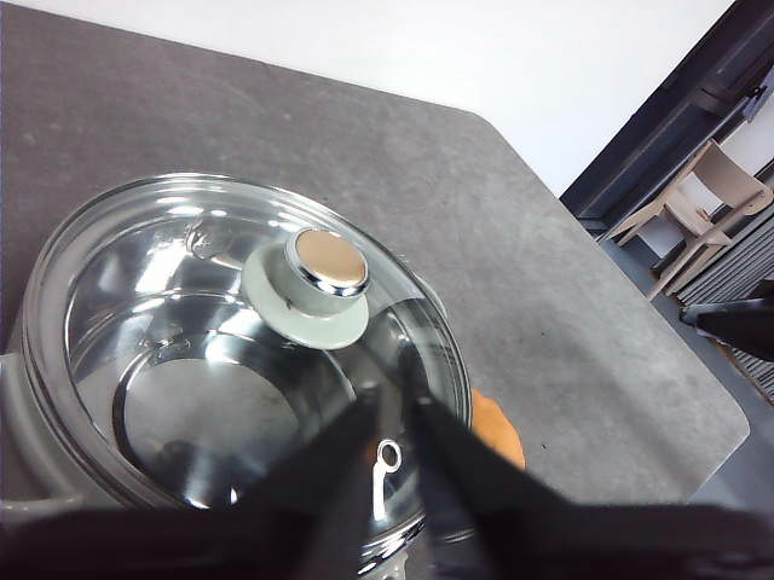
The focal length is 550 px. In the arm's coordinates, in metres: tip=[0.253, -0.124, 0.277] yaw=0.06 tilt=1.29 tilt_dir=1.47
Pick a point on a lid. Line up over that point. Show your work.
Lid: at (178, 381)
Where the gripper would land: below the image
Error right in the image ≈ -0.044 m
Error up in the image ≈ 0.172 m
Image right, in the arm's axes = (cos(yaw), sin(yaw)) = (cos(0.06), sin(0.06)) = (0.998, 0.060)
Image up, in the arm's axes = (-sin(yaw), cos(yaw)) = (-0.060, 0.998)
Move = error right × image right + error up × image up = -0.044 × (0.998, 0.060) + 0.172 × (-0.060, 0.998) = (-0.054, 0.169) m
Goal = tip + move = (0.253, -0.124) + (-0.054, 0.169) = (0.199, 0.045) m
Length of the move = √((-0.054)² + 0.169²) = 0.177 m
Lined up already (within 0.02 m)? 0.177 ≥ 0.02, so no
